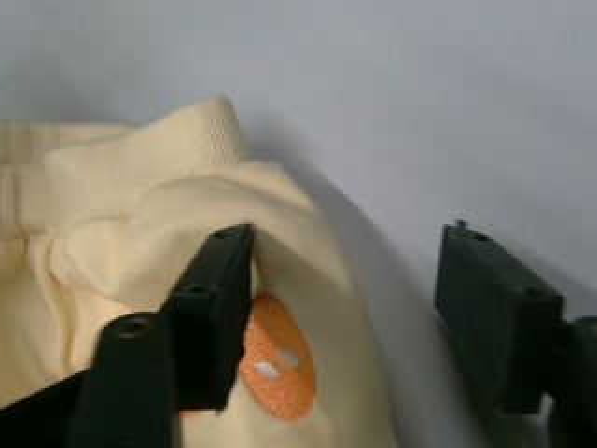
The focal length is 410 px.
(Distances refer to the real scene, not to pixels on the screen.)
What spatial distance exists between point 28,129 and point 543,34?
20.1cm

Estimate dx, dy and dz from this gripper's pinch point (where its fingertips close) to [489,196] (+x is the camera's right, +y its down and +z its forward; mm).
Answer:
(47, -15, 9)

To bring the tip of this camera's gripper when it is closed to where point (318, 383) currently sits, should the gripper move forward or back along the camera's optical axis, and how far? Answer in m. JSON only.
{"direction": "back", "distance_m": 0.027}

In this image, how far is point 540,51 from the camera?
0.135 metres

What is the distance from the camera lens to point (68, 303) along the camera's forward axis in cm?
15.9

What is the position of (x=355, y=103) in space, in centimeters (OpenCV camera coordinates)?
(2.2, -4.6, 15.3)

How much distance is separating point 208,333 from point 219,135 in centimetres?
6.6

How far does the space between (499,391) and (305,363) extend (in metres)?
0.038

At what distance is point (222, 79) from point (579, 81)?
0.139 meters

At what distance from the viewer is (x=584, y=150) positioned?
11.7 centimetres

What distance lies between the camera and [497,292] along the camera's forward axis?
0.231 ft

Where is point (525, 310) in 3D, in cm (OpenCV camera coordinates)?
(3.7, 1.4, 6.5)

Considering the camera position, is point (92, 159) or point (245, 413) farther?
point (92, 159)

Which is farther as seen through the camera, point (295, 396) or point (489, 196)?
point (489, 196)

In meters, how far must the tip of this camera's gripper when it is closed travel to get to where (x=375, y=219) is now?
0.026

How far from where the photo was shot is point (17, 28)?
0.918 ft

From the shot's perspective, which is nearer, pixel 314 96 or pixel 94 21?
pixel 314 96

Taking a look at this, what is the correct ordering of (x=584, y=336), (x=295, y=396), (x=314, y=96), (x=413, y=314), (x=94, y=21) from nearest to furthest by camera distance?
1. (x=584, y=336)
2. (x=295, y=396)
3. (x=413, y=314)
4. (x=314, y=96)
5. (x=94, y=21)

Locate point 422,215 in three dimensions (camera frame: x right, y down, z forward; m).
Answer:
(0.039, -0.003, 0.127)

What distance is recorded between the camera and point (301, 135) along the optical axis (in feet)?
0.513

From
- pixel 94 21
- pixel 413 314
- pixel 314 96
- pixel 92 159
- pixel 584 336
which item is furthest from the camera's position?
pixel 94 21

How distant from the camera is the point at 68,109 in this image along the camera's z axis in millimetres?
221

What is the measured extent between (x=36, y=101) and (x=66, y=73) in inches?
0.92

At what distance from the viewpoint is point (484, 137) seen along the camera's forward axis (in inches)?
5.11

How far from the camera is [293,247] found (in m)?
0.093

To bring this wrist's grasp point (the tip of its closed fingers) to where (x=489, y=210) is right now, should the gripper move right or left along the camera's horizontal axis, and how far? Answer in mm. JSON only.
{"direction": "right", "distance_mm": 46}

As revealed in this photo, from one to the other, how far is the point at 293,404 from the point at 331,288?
25 mm
